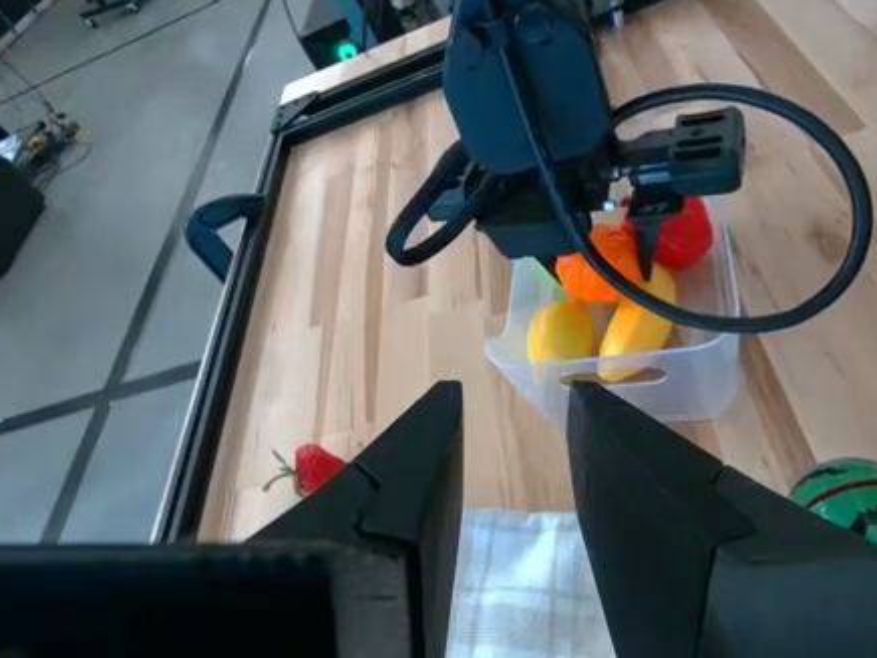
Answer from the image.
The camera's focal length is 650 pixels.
To aim at the green fruit seen at (853, 489), where should the TCP go, across and up or down? (in centimeters) A rough figure will do. Answer: right 15, then down 11
Distance from the end of the fingers to the strawberry, please. (in centimeters) A rough figure will do. Leave out the unit. Answer: 37
how far do I still have to push forward to be even with the green fruit seen at (853, 489)
(in centimeters) A rough figure will do. Leave out the unit. Answer: 13
